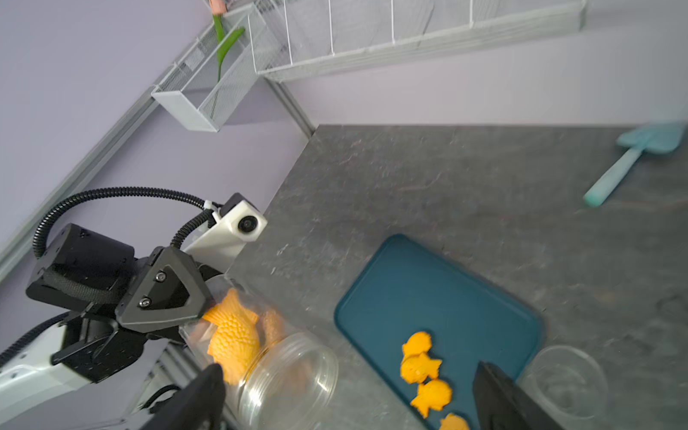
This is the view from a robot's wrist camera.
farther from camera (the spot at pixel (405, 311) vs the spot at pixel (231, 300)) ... the spot at pixel (405, 311)
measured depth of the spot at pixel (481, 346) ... 17.2 inches
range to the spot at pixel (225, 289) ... 9.5 inches
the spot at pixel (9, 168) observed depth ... 20.4 inches
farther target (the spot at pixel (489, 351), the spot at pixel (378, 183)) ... the spot at pixel (378, 183)
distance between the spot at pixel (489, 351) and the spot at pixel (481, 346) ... 0.5 inches
